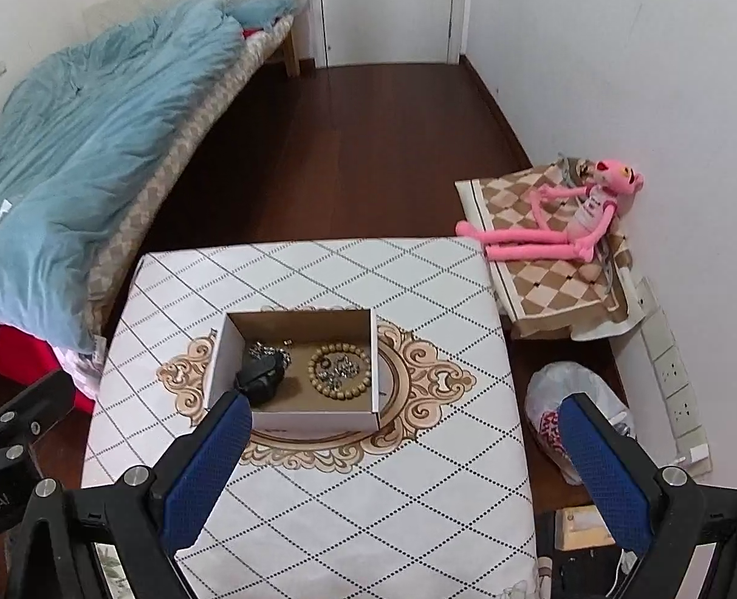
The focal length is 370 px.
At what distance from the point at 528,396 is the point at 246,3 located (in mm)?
2113

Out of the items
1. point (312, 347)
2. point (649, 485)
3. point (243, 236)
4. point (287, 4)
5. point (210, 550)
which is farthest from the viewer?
point (287, 4)

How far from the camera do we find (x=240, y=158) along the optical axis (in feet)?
5.00

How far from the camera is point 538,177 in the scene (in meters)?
0.90

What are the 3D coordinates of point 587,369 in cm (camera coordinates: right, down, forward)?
(49.9, 16.6, 74.9)

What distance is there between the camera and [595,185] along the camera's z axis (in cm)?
73.2

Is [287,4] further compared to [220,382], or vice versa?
[287,4]

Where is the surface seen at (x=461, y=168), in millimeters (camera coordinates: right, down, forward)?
(364, -521, 1400)

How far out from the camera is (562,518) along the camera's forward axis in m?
0.61

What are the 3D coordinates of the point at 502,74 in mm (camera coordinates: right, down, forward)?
(596, -1040, 1425)

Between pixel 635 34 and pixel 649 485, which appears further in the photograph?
pixel 635 34

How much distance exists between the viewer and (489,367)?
0.44 m

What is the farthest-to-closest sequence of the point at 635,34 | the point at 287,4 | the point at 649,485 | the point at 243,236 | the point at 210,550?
the point at 287,4
the point at 243,236
the point at 635,34
the point at 210,550
the point at 649,485

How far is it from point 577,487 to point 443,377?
574mm

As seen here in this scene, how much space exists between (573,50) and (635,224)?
0.57 meters

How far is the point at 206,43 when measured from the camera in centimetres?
100.5

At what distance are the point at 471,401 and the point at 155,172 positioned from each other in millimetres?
820

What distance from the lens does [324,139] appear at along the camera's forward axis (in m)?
1.57

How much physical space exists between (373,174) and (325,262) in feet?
3.12

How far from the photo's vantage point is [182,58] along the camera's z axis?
925mm

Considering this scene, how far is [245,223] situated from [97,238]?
735 millimetres

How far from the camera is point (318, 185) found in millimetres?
1373

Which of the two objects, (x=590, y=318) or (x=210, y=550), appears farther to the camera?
(x=590, y=318)
